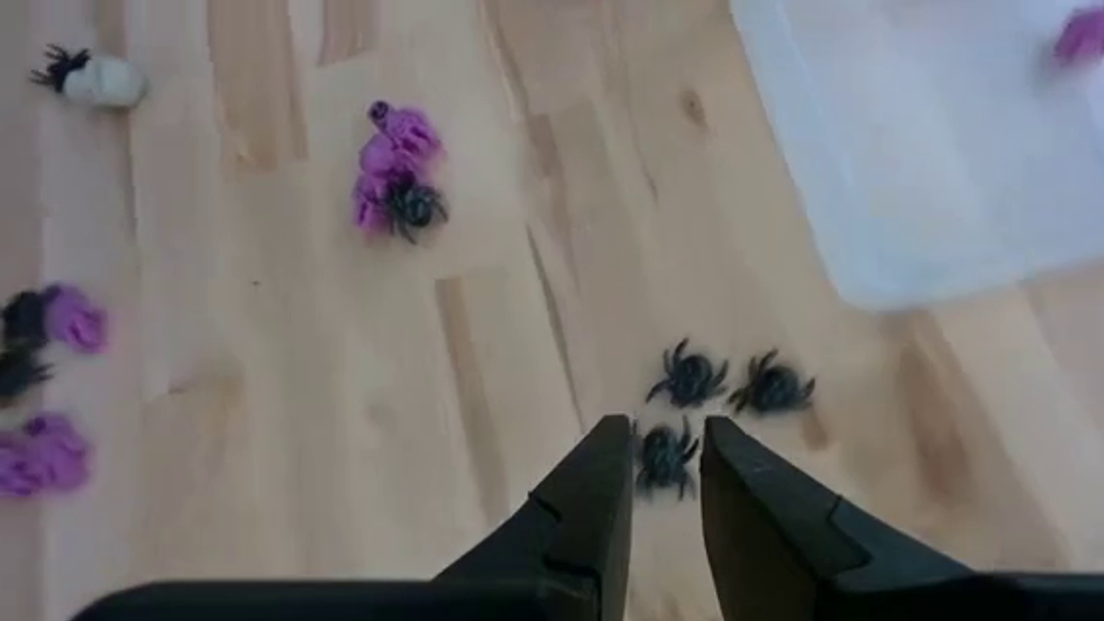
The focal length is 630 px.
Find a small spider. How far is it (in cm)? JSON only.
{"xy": [691, 381], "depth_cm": 23.8}
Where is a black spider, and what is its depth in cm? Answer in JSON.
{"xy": [666, 449], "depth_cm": 23.2}
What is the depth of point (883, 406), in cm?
22.9
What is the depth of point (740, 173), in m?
0.261
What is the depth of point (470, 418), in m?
0.246
